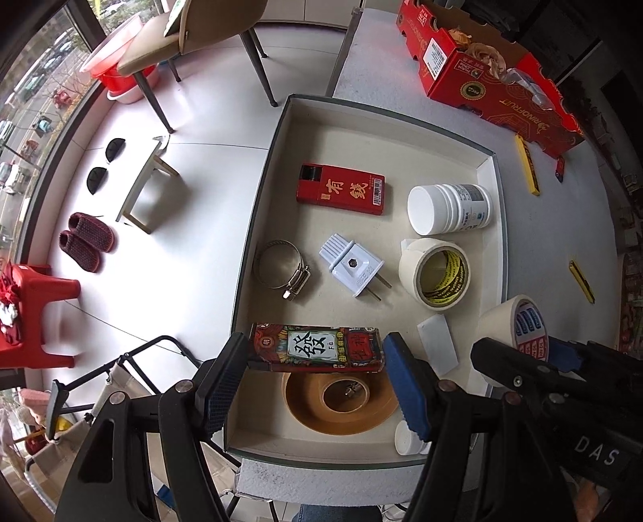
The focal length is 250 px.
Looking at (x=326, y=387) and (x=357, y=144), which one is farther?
(x=357, y=144)

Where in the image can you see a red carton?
(482, 72)

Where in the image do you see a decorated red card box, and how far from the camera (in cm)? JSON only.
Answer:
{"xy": [317, 349], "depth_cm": 11.2}

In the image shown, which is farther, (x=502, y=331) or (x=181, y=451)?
(x=502, y=331)

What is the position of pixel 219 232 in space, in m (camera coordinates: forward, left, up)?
(0.722, 0.299, 0.128)

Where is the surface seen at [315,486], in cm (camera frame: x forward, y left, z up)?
(16.1, 0.0, -19.0)

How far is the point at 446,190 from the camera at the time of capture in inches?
6.26

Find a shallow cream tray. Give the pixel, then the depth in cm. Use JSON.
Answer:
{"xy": [277, 132], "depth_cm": 16.4}

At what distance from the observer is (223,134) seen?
768 mm

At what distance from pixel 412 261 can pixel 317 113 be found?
0.152 meters

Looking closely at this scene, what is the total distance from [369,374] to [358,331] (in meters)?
0.060

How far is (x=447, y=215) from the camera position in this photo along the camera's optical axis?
0.516ft

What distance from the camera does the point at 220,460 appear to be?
0.421 m

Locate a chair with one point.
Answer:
(193,41)

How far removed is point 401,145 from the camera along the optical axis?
203 millimetres

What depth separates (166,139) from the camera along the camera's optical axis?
752 mm

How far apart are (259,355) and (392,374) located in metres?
0.061

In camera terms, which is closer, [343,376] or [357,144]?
[343,376]

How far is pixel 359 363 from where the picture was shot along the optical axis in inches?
4.28

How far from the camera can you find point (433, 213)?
6.17 inches

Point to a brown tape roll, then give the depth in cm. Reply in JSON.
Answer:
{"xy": [342, 405], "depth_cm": 15.4}

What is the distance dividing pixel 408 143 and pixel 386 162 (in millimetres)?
38
